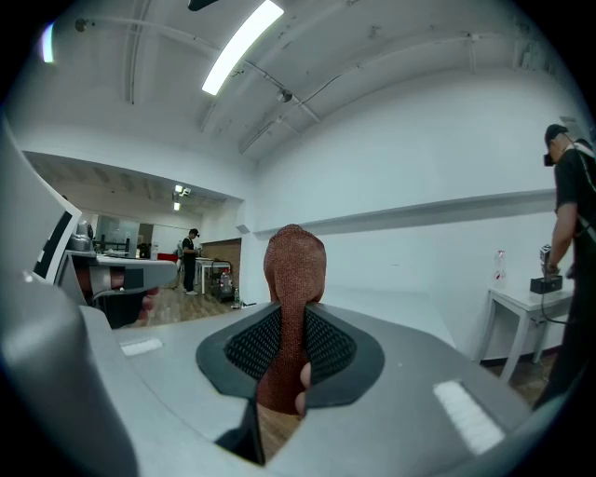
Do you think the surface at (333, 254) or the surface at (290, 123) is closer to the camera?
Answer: The surface at (333, 254).
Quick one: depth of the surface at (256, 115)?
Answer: Around 1.80 metres.
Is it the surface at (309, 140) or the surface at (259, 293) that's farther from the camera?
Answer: The surface at (259, 293).
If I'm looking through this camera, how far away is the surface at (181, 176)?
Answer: Around 1.72 metres.
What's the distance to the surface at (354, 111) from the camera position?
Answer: Around 1.32 metres.
